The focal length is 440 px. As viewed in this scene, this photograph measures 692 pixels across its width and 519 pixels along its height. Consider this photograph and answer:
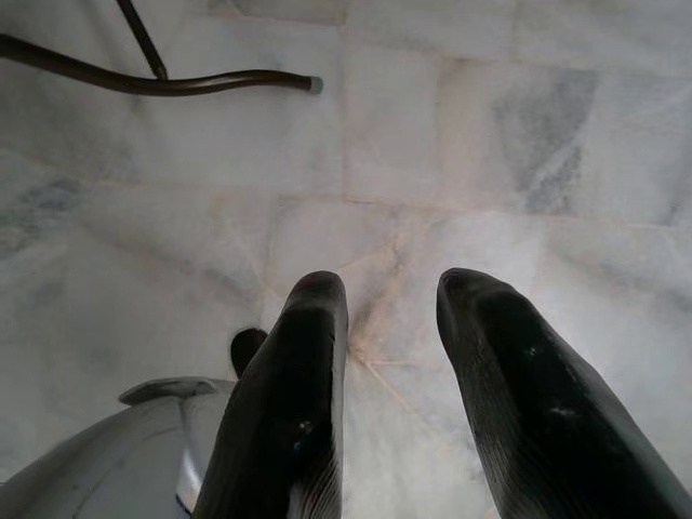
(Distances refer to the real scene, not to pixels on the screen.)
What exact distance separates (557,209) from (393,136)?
0.29 metres

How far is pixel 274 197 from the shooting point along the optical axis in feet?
2.30

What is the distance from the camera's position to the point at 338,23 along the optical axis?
748 mm

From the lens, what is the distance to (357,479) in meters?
0.64

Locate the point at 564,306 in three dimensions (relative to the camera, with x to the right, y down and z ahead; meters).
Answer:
(0.344, 0.081, 0.688)

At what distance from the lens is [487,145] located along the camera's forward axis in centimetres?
72.1

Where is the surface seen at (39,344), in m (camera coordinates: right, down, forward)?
(-0.474, 0.137, 0.666)

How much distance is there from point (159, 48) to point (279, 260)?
1.431ft

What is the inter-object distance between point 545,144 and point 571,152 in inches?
1.79

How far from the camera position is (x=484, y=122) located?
0.73 meters

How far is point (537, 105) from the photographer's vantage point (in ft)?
2.41

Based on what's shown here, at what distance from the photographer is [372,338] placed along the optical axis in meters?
0.67

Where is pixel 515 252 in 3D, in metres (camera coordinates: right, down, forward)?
(0.268, -0.004, 0.697)

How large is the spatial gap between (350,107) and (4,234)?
1.951 ft

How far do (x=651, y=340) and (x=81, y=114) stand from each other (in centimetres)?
100.8

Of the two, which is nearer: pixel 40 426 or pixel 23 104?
pixel 40 426

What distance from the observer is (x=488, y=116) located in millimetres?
729

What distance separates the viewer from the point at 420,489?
642 millimetres

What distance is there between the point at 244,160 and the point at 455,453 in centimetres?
56.0
